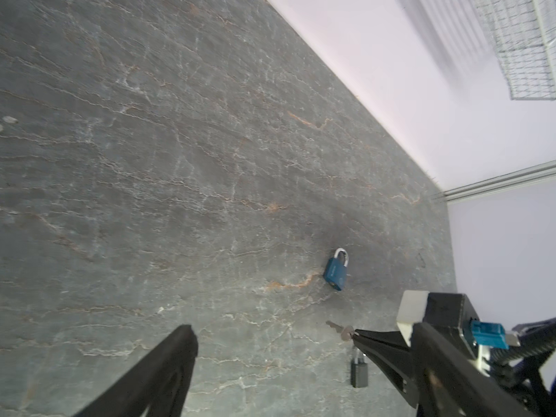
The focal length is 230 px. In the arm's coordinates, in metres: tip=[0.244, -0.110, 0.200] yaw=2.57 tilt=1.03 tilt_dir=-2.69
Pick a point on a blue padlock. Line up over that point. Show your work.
Blue padlock: at (336, 270)
Where the gripper would land: (167, 317)
Gap right in the image ~ 0.231 m
Gap up in the image ~ 0.055 m
Image right, in the arm's axes = (cos(yaw), sin(yaw)) = (cos(2.57), sin(2.57)) = (-0.841, 0.541)
Image up, in the arm's axes = (-sin(yaw), cos(yaw)) = (-0.541, -0.841)
Move = gap right * image right + gap up * image up = 0.231 * (-0.841, 0.541) + 0.055 * (-0.541, -0.841) = (-0.224, 0.079) m
Goal = tip + move = (0.244, -0.110) + (-0.224, 0.079) = (0.020, -0.031) m
Length of the move = sqrt((-0.224)**2 + 0.079**2) = 0.238 m
Lined up already (within 0.02 m)? 0.238 >= 0.02, so no
